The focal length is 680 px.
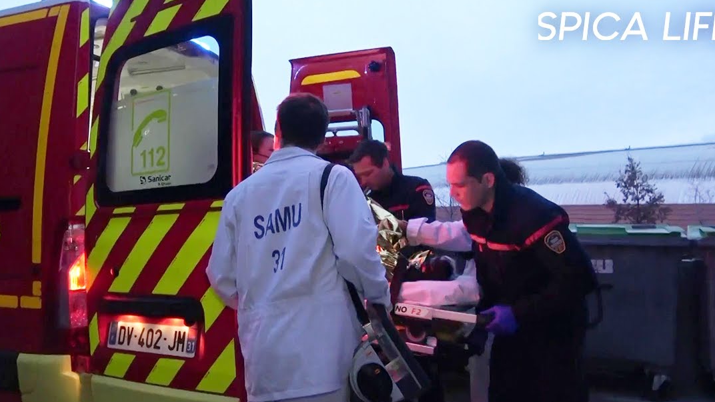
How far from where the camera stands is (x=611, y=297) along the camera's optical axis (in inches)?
223

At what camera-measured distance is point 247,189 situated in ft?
7.28

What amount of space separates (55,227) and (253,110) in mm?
2001

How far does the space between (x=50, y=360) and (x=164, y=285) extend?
71cm

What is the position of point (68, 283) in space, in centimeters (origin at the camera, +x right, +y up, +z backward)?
(-130, -37, -300)

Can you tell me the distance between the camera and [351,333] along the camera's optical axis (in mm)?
2117

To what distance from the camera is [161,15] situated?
287 centimetres

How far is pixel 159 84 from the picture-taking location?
9.82 feet

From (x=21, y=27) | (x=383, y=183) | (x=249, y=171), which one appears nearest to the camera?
(x=249, y=171)

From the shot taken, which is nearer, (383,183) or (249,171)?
(249,171)

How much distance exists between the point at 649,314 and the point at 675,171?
7.78 meters

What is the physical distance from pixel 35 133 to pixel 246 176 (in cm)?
118

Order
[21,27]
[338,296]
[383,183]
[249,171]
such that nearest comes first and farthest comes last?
1. [338,296]
2. [249,171]
3. [21,27]
4. [383,183]

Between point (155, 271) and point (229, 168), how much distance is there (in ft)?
1.84

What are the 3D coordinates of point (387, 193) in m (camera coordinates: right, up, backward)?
(0.19, 0.05, -4.21)

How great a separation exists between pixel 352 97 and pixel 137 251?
8.84 ft

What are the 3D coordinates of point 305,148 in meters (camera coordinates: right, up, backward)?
(-0.17, 0.17, -2.24)

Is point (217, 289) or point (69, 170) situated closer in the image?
point (217, 289)

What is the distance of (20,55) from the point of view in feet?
10.6

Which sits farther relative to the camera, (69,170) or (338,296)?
(69,170)

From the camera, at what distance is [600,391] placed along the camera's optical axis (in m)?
5.70

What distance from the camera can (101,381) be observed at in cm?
289

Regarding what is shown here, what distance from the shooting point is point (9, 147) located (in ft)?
10.4
